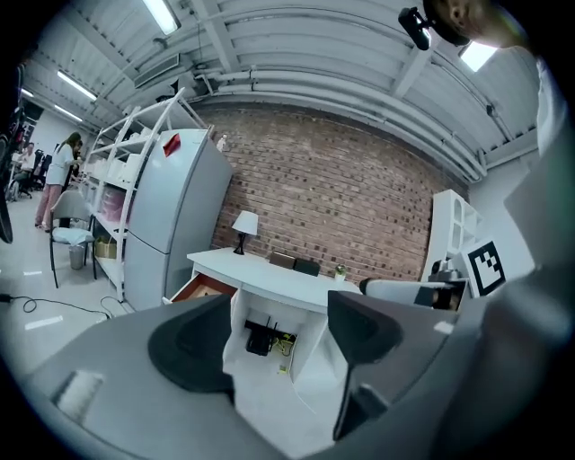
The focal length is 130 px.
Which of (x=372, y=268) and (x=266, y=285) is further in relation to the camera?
(x=372, y=268)

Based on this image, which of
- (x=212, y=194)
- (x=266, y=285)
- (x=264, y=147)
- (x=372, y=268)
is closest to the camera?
(x=266, y=285)

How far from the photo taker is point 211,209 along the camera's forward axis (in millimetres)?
1088

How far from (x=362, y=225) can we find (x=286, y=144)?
114.2 centimetres

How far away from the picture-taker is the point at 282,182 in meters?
1.278

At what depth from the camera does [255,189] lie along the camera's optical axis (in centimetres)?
128.9

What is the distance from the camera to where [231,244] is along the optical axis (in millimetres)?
1270

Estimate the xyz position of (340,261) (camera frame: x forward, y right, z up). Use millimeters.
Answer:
(1207, 509, -313)

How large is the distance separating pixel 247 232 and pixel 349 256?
946 mm

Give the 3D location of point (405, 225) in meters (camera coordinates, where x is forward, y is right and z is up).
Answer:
(1.199, 1.304, 0.039)

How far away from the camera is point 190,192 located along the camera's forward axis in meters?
0.773

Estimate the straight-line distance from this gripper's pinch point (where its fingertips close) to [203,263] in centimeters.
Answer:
73.5

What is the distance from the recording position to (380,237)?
1204 millimetres

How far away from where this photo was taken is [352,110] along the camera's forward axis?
3.750 feet

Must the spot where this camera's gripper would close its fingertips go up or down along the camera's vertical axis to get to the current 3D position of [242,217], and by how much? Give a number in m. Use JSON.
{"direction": "up", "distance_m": 0.141}

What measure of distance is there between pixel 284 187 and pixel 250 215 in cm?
44.2

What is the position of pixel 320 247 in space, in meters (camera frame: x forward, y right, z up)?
(1.223, 0.318, -0.175)

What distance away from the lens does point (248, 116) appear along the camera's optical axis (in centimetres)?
136.7

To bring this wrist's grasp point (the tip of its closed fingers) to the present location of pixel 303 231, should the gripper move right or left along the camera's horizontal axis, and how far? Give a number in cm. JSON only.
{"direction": "right", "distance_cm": 15.2}

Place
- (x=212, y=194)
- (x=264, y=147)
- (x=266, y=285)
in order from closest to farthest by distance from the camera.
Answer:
1. (x=266, y=285)
2. (x=212, y=194)
3. (x=264, y=147)

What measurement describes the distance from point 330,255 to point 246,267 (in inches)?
29.89

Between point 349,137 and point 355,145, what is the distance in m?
0.122

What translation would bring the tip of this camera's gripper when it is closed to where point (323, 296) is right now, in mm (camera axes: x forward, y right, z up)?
(622, 215, -342)

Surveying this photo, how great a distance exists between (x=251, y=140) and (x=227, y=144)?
0.927 ft

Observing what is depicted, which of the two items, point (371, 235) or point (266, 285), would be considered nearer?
point (266, 285)

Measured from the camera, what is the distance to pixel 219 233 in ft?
4.215

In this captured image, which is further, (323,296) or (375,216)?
(375,216)
